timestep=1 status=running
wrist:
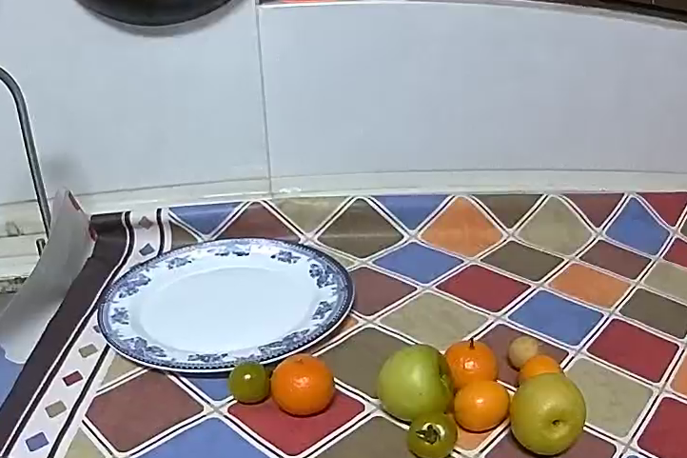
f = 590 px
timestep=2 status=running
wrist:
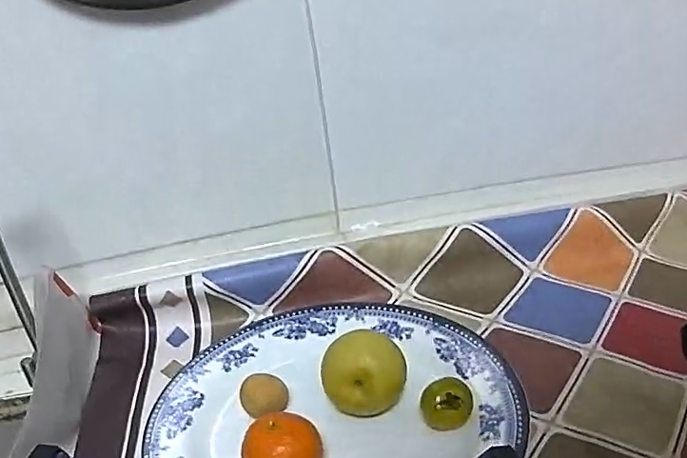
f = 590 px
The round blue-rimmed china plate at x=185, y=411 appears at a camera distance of 35 cm.
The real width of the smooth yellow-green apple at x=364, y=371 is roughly 5 cm.
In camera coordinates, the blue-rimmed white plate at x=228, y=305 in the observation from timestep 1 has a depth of 51 cm.
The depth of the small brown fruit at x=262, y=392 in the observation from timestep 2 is 34 cm.
